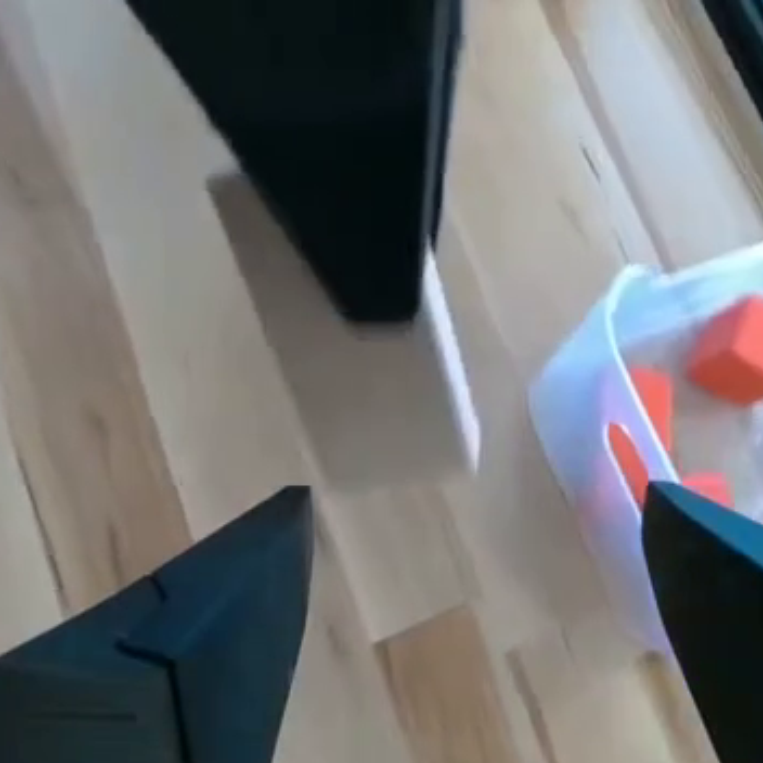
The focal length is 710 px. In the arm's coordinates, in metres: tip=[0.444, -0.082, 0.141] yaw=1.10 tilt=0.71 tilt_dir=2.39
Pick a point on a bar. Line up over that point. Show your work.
Bar: pixel (410, 406)
Spot straight below the gripper: (348, 575)
Gap right in the image ≈ -0.006 m (measured parallel to the ground, though from here the point appears right of the landing spot)
Gap up in the image ≈ 0.024 m
Image right, in the arm's axes = (cos(yaw), sin(yaw)) = (cos(1.10), sin(1.10)) = (0.454, 0.891)
Image up, in the arm's axes = (-sin(yaw), cos(yaw)) = (-0.891, 0.454)
Move = gap right × image right + gap up × image up = -0.006 × (0.454, 0.891) + 0.024 × (-0.891, 0.454) = (-0.024, 0.006) m
Goal = tip + move = (0.444, -0.082) + (-0.024, 0.006) = (0.420, -0.076) m
Distance to move = √((-0.024)² + 0.006²) = 0.025 m
Lined up before moving (within 0.02 m)? 0.025 ≥ 0.02, so no
